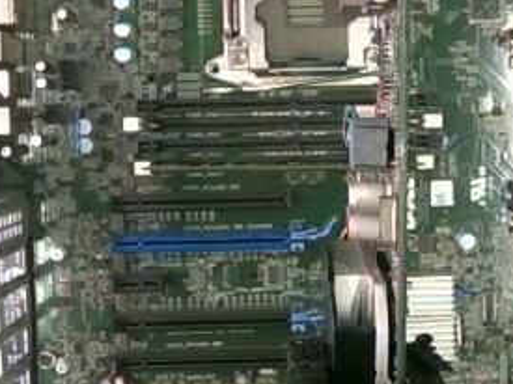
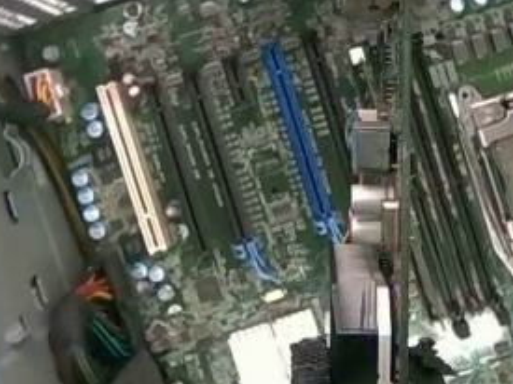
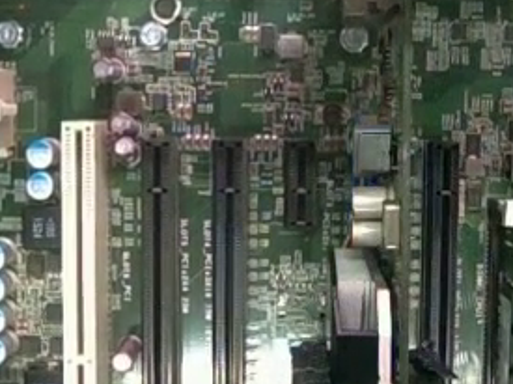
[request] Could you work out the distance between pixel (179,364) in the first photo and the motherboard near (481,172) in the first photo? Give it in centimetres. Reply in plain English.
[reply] Looks like 18.4 cm.
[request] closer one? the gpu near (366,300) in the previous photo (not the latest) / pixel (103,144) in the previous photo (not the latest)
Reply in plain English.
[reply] I'd say the gpu near (366,300) in the previous photo (not the latest).
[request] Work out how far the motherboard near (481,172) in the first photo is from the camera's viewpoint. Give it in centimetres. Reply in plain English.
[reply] That's 37.1 cm.
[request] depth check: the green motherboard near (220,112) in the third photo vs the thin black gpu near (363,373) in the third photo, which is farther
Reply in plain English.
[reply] The green motherboard sits farther back.
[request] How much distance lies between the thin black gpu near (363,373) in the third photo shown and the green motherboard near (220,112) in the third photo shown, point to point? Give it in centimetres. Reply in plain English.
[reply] I get 10.6 cm.
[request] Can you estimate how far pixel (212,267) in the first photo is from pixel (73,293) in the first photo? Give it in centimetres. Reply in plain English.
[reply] The distance is about 7.2 cm.
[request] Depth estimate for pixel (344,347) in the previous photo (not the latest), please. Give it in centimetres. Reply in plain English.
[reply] 13.2 cm from the camera.
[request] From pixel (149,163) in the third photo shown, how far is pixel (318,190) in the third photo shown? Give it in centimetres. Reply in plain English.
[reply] Roughly 4.9 cm.
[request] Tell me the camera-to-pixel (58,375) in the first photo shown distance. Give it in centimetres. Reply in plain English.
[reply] It's 39.7 cm away.
